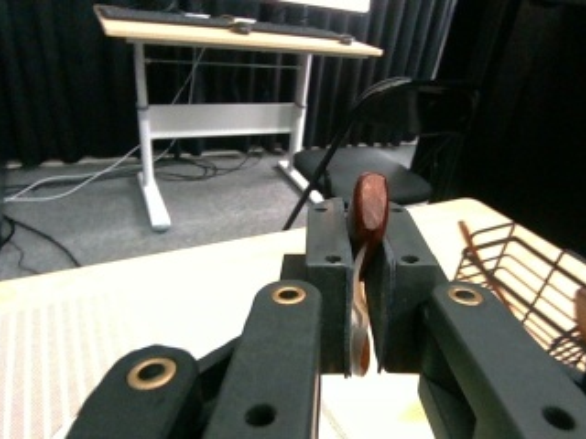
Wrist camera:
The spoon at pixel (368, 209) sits 0.1 m from the camera.
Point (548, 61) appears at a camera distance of 1.3 m.
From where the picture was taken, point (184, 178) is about 2.0 m away.
